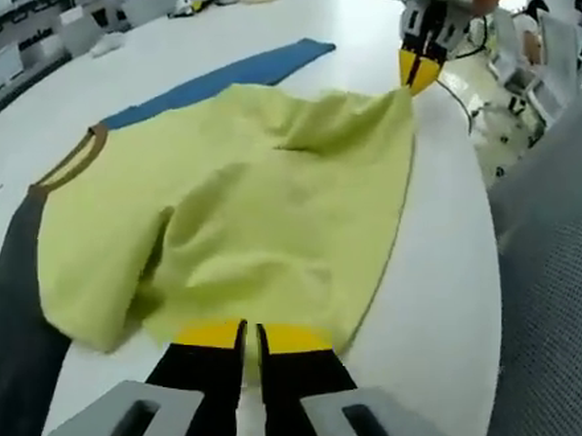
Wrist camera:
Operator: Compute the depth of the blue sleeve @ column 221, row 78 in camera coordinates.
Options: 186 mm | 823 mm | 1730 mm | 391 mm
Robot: 391 mm
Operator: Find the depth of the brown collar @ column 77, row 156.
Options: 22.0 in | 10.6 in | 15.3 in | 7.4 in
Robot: 10.6 in
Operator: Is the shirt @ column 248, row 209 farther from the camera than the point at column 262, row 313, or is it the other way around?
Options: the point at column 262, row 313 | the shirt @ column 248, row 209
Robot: the shirt @ column 248, row 209
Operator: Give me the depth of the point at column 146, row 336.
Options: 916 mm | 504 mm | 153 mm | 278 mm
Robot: 153 mm
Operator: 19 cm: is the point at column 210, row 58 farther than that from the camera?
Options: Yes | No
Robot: Yes
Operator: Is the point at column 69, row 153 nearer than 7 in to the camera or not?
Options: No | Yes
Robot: No
